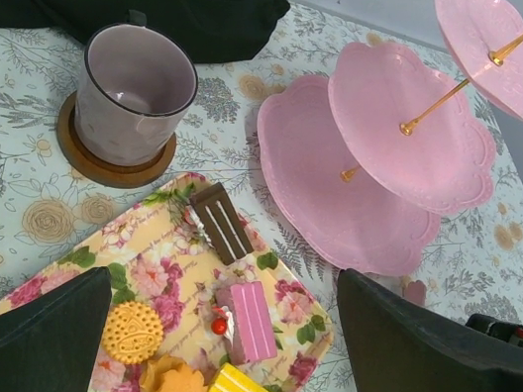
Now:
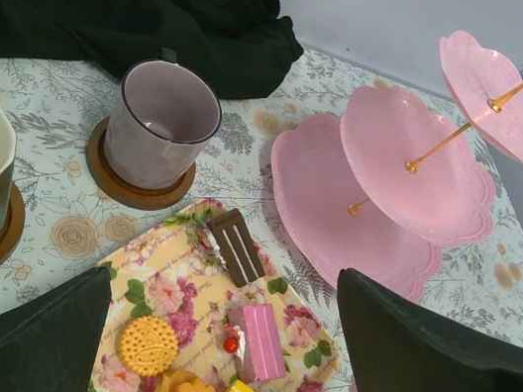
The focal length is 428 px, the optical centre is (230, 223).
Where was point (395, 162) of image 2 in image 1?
[389, 125]
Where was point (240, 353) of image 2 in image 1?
[229, 335]
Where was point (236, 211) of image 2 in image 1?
[219, 185]
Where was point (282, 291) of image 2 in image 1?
[273, 266]
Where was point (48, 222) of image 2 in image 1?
[18, 207]
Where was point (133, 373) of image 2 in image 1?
[117, 362]
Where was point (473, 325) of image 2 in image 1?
[473, 290]
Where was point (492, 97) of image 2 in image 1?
[493, 49]
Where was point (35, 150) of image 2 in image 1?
[0, 130]
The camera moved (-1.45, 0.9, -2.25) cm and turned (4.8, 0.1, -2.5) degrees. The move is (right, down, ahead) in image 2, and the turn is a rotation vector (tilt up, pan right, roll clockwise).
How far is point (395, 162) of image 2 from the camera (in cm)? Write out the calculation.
Same point in image 1: (389, 125)
Lens distortion: small
With the camera's turn undone = (389, 125) rotated by (-4.8, -0.1, 2.5) degrees = (389, 169)
Parallax in y = 169 - 162 = 7 px, too small to triangulate
Depth ≈ 44.9 cm
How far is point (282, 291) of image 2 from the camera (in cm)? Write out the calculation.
Same point in image 1: (273, 266)
Lens distortion: small
With the camera's turn undone = (273, 266) rotated by (-4.8, -0.1, 2.5) degrees = (270, 304)
Parallax in y = 304 - 291 = 13 px
Pixels from centre = 304 - 223 = 81 px
Depth = (focal length * move down - pixels from centre * move ahead) / parallax = (428 * 0.9 - 81 * (-2.25)) / 13 = (385.2 - (-182.25)) / 13 = 567.45 / 13 = 43.7 cm
